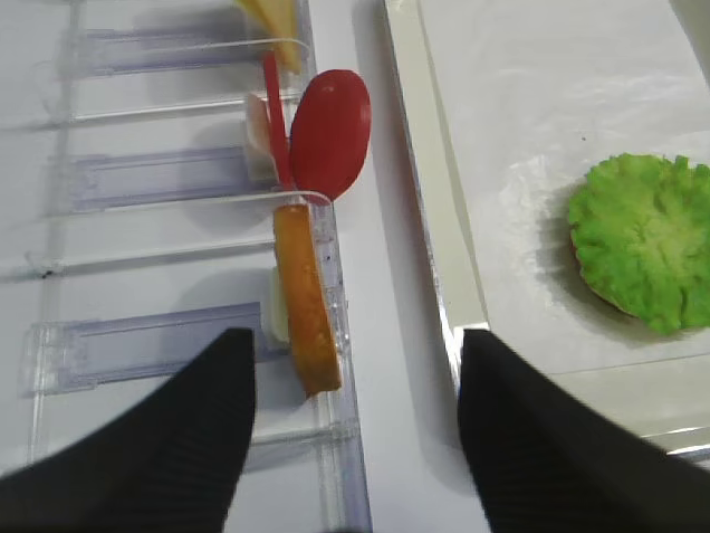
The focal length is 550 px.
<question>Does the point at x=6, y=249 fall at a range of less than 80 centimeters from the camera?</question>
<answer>Yes</answer>
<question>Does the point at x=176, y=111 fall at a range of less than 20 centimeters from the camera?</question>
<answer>No</answer>
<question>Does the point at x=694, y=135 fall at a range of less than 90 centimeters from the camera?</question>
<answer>Yes</answer>
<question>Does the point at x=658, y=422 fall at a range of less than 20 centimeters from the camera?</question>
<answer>No</answer>
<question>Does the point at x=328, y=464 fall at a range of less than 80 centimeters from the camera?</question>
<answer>Yes</answer>
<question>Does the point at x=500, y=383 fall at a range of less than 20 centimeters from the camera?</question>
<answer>Yes</answer>
